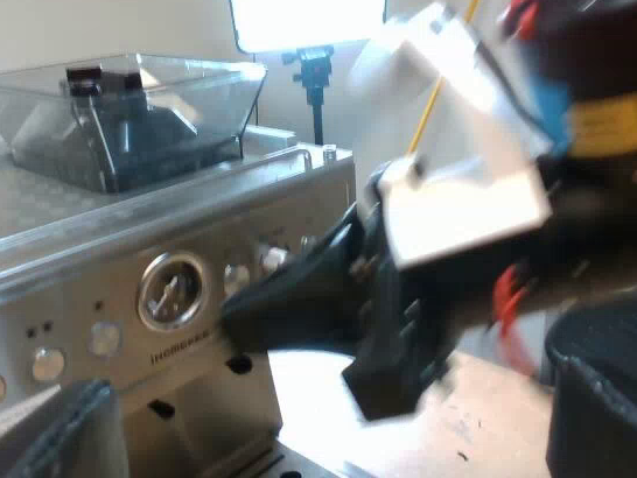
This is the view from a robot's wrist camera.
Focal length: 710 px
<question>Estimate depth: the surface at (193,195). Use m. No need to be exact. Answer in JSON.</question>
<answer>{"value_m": 0.38}</answer>
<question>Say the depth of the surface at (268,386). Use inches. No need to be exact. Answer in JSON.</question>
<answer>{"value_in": 24}</answer>
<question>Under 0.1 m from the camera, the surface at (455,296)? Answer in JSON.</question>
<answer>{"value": false}</answer>
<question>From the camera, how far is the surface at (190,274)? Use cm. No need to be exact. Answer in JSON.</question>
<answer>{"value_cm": 38}</answer>
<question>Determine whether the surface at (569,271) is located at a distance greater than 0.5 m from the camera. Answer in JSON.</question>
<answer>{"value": false}</answer>
